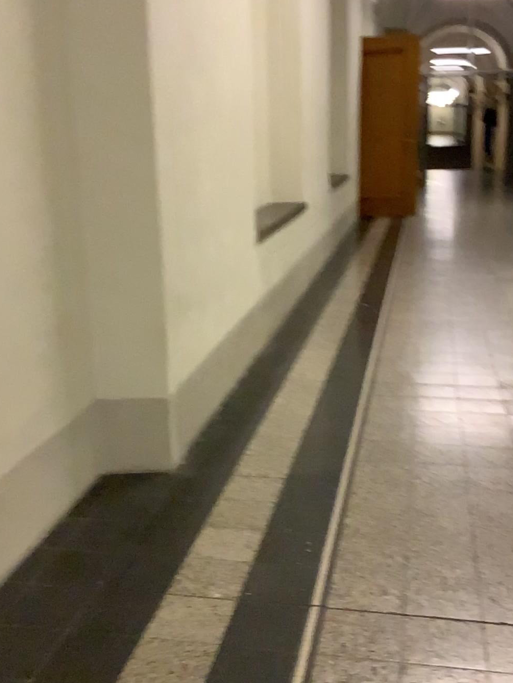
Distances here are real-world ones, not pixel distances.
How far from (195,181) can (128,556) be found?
5.17ft

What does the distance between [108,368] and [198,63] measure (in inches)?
52.2

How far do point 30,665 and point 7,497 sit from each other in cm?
54

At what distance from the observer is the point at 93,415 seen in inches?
119

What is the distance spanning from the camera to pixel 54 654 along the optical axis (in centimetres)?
206

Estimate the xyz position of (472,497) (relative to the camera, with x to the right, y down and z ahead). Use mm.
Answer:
(744, 537, 2856)

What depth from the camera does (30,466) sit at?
257cm

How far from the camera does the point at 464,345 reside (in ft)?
15.7

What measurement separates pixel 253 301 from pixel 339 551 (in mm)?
2124

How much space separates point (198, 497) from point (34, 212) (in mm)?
1132

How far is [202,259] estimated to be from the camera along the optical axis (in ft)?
11.6

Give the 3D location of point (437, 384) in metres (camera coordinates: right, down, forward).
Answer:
(0.89, 0.21, 4.09)

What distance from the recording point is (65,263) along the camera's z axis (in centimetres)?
281

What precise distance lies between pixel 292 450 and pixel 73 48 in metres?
1.72

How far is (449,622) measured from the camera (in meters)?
2.14

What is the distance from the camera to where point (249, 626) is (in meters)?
2.16

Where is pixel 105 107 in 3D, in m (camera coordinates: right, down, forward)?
(-0.52, -0.81, 2.84)

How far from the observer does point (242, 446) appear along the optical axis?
3389 millimetres
